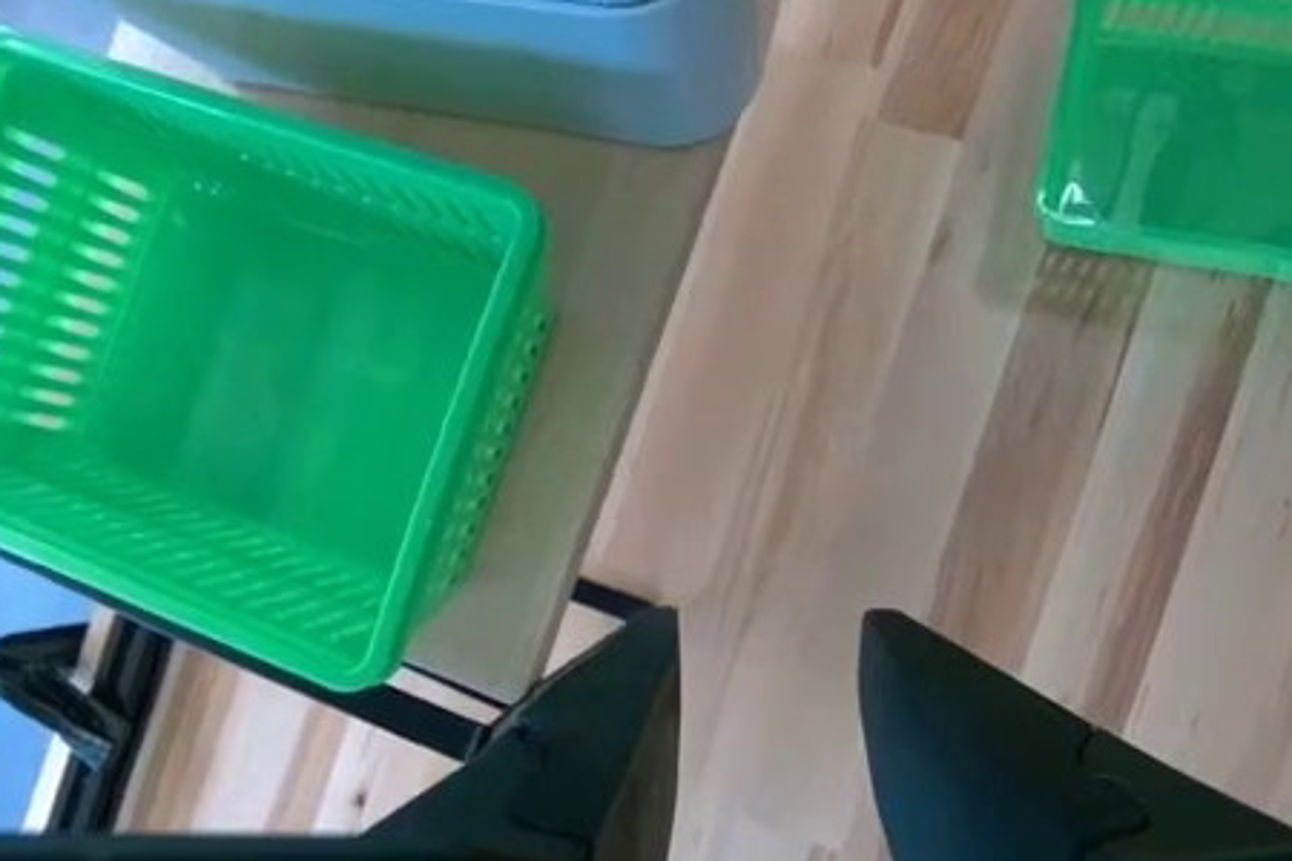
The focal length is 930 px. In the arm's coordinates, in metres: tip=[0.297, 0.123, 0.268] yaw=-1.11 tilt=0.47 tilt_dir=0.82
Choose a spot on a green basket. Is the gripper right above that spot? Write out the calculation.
Green basket: at (188, 386)
Where the gripper would land: (848, 598)
Offset right in the picture ≈ -0.186 m
Offset up in the picture ≈ 0.066 m
Picture right, in the arm's axes = (cos(yaw), sin(yaw)) = (cos(-1.11), sin(-1.11)) = (0.445, -0.896)
Picture up, in the arm's axes = (-sin(yaw), cos(yaw)) = (0.896, 0.445)
Move = offset right × picture right + offset up × picture up = -0.186 × (0.445, -0.896) + 0.066 × (0.896, 0.445) = (-0.024, 0.196) m
Target = tip + move = (0.297, 0.123) + (-0.024, 0.196) = (0.273, 0.319) m
Length of the move = √((-0.024)² + 0.196²) = 0.197 m
Lined up (within 0.02 m)? 0.197 ≥ 0.02, so no
